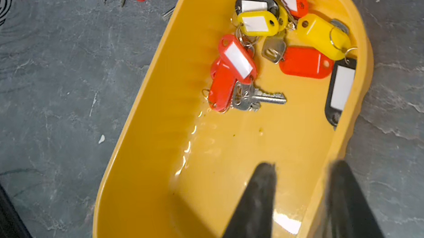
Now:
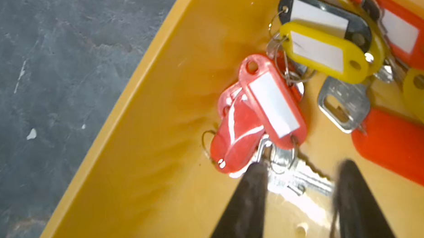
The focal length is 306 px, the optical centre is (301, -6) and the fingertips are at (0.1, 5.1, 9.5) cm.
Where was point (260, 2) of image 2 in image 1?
[225, 6]
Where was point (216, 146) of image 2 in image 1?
[211, 96]
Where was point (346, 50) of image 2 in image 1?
[265, 15]
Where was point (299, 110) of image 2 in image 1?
[251, 59]
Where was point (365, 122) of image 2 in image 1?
[284, 54]
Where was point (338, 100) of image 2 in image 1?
[271, 49]
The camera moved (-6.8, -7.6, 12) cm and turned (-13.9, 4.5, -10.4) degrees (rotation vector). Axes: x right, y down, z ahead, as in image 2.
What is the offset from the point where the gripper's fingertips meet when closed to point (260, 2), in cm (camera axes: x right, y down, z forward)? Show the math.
In image 1: (225, 6)
Lens distortion: small
Corrected for the turn = (225, 6) rotated by (13.9, -4.5, 10.4) degrees = (203, -86)
Disparity in y = -86 - 2 = -88 px
Pixels from centre = -86 - (-6) = -80 px
Depth = (focal length * move down - pixels from centre * move ahead) / disparity = (306 * (-7.6) - (-80) * 12) / (-88) = (-2325.6 - (-960)) / (-88) = -1365.6 / (-88) = 15.5 cm
Right of the camera = (x - centre x) * depth / focal length = (260 - 301) * 15.5 / 306 = -2.1 cm
Down from the camera = (y - centre y) * depth / focal length = (2 - (-6)) * 15.5 / 306 = 0.4 cm
Offset = (right, down, depth) - fingertips = (-2.1, 0.4, 15.5) - (0.1, 5.1, 9.5) = (-2.2, -4.7, 6.0) cm
Would the fingertips close on that exact spot? no
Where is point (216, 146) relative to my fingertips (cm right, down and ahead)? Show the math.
In image 1: (211, 96)
Lens distortion: small
Corrected for the turn = (211, 96) rotated by (13.9, -4.5, 10.4) degrees = (179, 1)
Disparity in y = 1 - 146 = -145 px
Pixels from centre = 1 - (-6) = 7 px
Depth = (focal length * move down - pixels from centre * move ahead) / disparity = (306 * (-7.6) - 7 * 12) / (-145) = (-2325.6 - 84) / (-145) = -2409.6 / (-145) = 16.6 cm
Right of the camera ≈ -4.6 cm
Down from the camera ≈ 7.7 cm
Offset = (right, down, depth) - fingertips = (-4.6, 7.7, 16.6) - (0.1, 5.1, 9.5) = (-4.7, 2.6, 7.1) cm
Would the fingertips close on that exact spot? no
